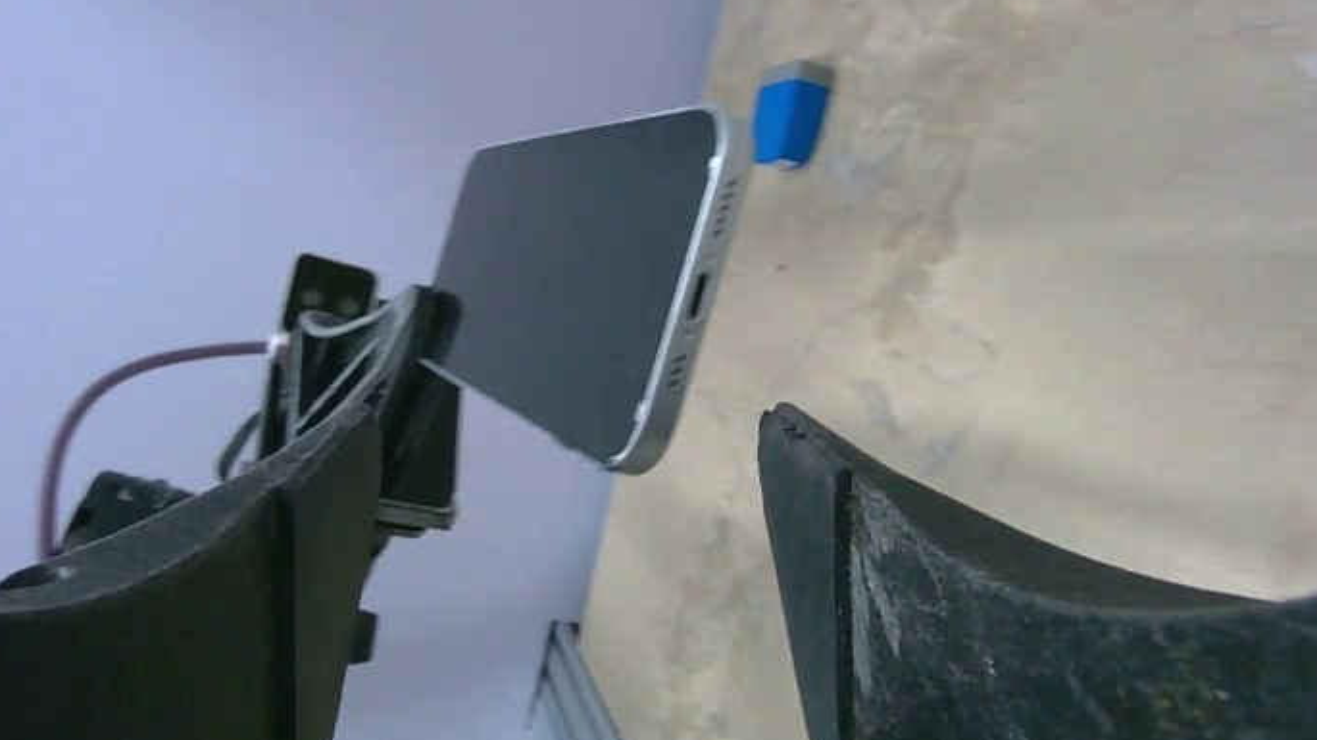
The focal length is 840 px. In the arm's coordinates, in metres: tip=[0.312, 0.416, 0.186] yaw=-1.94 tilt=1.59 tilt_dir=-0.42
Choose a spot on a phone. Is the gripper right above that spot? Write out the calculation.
Phone: at (589, 237)
Spot straight below the gripper: (612, 429)
Offset right in the picture ~ 0.003 m
Offset up in the picture ~ 0.047 m
Picture right, in the arm's axes = (cos(yaw), sin(yaw)) = (cos(-1.94), sin(-1.94)) = (-0.361, -0.933)
Picture up, in the arm's axes = (-sin(yaw), cos(yaw)) = (0.933, -0.361)
Move = offset right * picture right + offset up * picture up = 0.003 * (-0.361, -0.933) + 0.047 * (0.933, -0.361) = (0.043, -0.020) m
Target = tip + move = (0.312, 0.416) + (0.043, -0.020) = (0.355, 0.396) m
Distance to move = sqrt(0.043**2 + (-0.020)**2) = 0.047 m
Lined up (within 0.02 m)? 0.047 >= 0.02, so no
